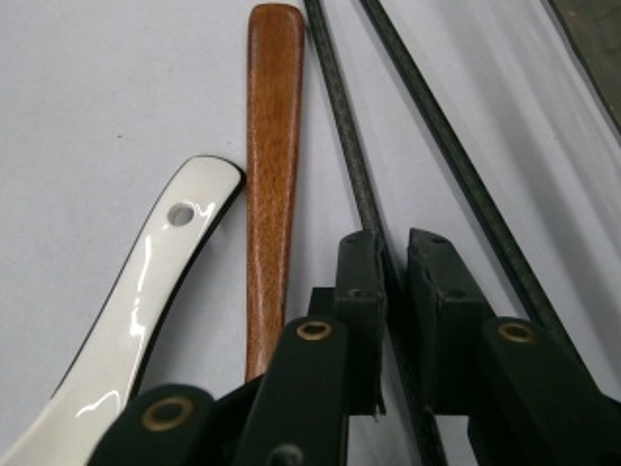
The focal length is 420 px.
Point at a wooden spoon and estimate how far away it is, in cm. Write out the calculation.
Location: (272, 146)
Edge pixels: (247, 191), (293, 193)
Size in the image = √((293 - 247)² + (193 - 191)²) = 46 px
True size ≈ 1.2 cm
Distance = focal length · true size / size in the image = 420 · 1.2 / 46 = 11.0 cm
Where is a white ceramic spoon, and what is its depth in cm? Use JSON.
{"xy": [152, 282], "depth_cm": 9.7}
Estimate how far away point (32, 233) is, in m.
0.111
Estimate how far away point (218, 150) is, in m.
0.116
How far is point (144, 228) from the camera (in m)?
0.101
